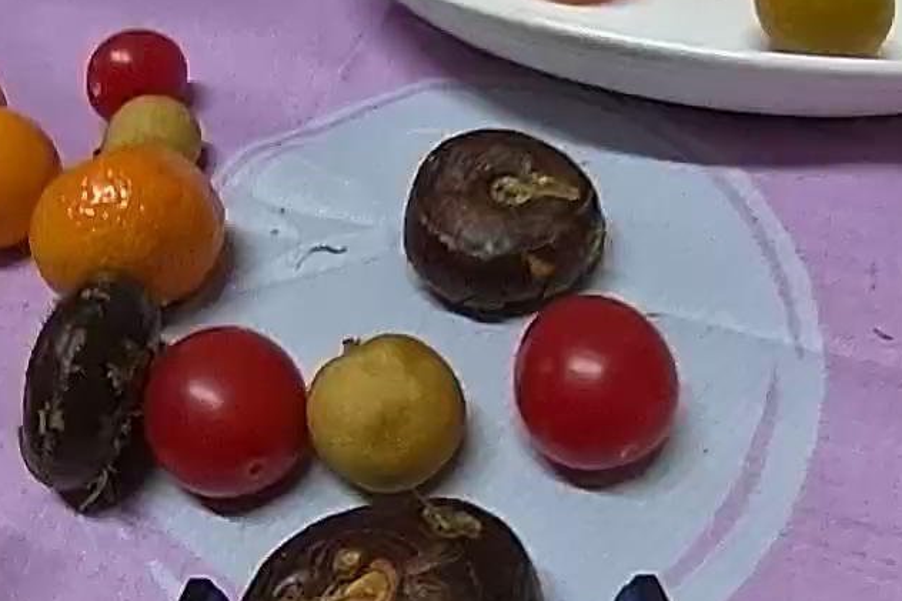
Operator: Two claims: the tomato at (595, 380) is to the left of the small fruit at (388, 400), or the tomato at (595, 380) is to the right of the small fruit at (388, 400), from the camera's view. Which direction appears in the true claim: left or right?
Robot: Right.
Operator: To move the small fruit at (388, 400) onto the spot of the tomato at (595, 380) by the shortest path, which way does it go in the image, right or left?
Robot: Right.
